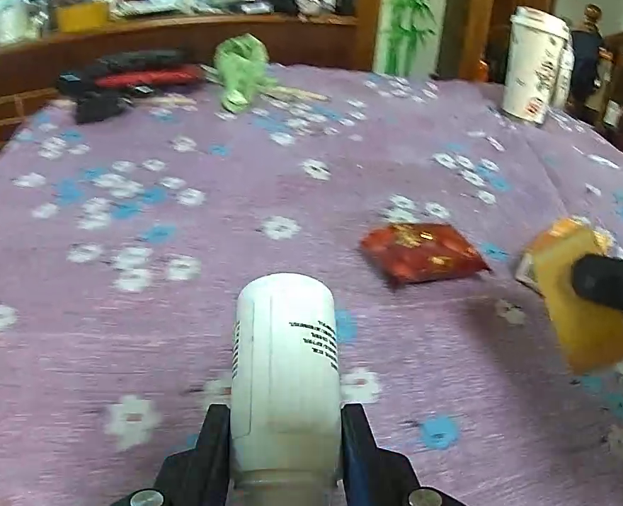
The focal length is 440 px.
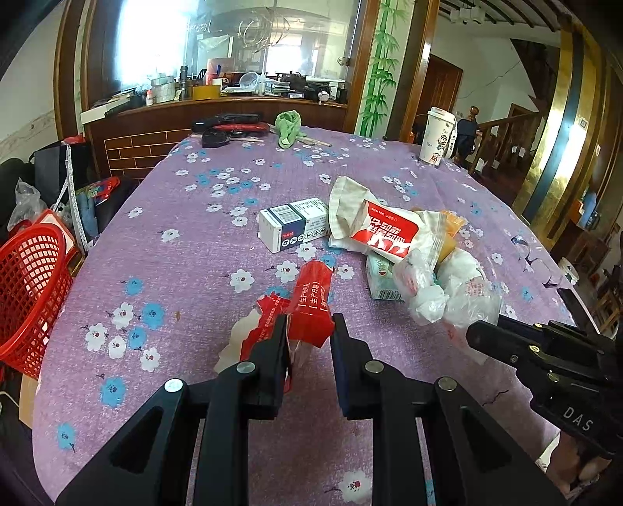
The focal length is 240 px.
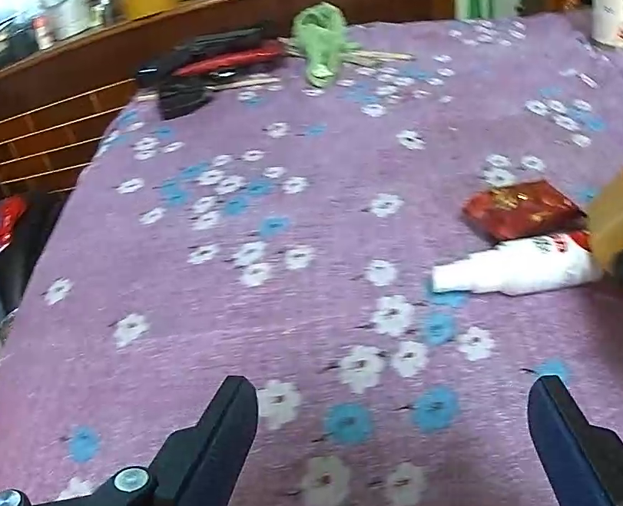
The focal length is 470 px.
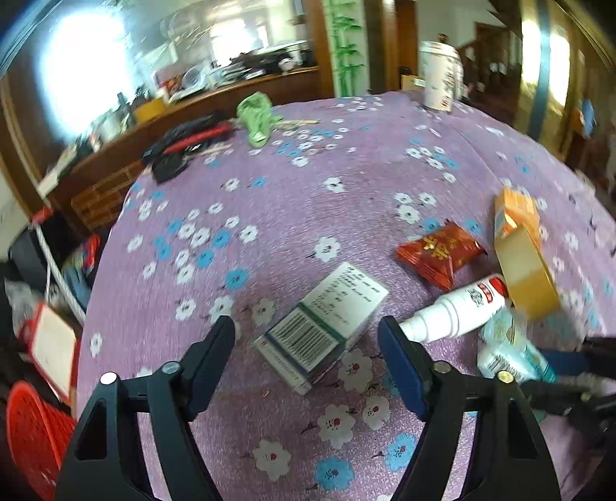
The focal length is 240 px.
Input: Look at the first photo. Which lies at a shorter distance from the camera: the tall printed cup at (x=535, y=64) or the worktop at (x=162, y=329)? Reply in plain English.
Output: Looking at the tall printed cup at (x=535, y=64) and the worktop at (x=162, y=329), what sits nearer the lens is the worktop.
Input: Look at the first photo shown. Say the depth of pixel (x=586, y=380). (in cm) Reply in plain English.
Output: Pixel (x=586, y=380) is at a depth of 20.3 cm.
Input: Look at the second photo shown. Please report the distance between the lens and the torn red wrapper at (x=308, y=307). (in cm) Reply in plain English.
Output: The distance between the camera and the torn red wrapper at (x=308, y=307) comes out to 11.1 cm.
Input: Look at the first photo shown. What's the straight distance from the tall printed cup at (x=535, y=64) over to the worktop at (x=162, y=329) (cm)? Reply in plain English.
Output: The vector from the tall printed cup at (x=535, y=64) to the worktop at (x=162, y=329) has a length of 63.0 cm.
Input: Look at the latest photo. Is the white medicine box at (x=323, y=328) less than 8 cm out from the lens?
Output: No.
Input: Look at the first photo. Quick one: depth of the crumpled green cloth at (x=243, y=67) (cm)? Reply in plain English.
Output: The crumpled green cloth at (x=243, y=67) is at a depth of 53.6 cm.
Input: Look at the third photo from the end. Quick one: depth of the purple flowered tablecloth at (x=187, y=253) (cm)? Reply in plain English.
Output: The distance from the camera to the purple flowered tablecloth at (x=187, y=253) is 22.8 cm.
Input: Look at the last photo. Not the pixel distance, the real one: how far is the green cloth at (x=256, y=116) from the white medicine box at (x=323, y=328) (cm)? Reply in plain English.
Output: The direct distance between the green cloth at (x=256, y=116) and the white medicine box at (x=323, y=328) works out to 41.6 cm.
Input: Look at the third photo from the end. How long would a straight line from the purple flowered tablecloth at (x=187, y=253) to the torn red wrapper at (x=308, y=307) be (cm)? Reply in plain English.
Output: The torn red wrapper at (x=308, y=307) lies at a distance from the purple flowered tablecloth at (x=187, y=253) of about 17.6 cm.
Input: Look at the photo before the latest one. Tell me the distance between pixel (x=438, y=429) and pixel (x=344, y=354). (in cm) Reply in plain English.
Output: The direct distance between pixel (x=438, y=429) and pixel (x=344, y=354) works out to 6.4 cm.
